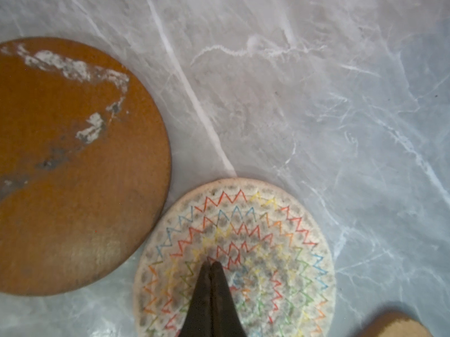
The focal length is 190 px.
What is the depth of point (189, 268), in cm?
9.6
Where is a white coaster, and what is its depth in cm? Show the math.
Location: (238, 222)
Edge pixels: (141, 257), (331, 257)
Size in pixels = 331 - 141 = 190 px
True size: about 10.2 cm
Depth = focal length * true size / size in pixels = 190 * 10.2 / 190 = 10.2 cm
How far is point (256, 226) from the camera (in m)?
0.10
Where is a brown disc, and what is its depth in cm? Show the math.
Location: (60, 167)
Edge pixels: (59, 39), (59, 292)
Size in pixels = 292 - 39 = 253 px
True size: about 11.1 cm
Depth = focal length * true size / size in pixels = 190 * 11.1 / 253 = 8.3 cm
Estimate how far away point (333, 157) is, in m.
0.12
